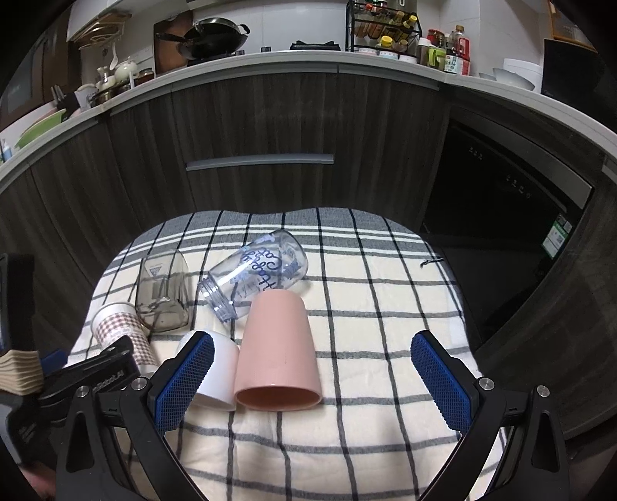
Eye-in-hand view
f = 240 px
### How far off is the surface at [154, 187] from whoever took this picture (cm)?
85.6 cm

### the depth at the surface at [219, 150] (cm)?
77.2 cm

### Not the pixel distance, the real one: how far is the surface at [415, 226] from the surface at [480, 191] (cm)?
48.0 cm

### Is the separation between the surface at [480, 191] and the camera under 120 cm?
yes

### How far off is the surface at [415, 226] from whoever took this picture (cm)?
100.7 cm

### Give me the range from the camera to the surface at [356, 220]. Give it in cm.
41.3 cm

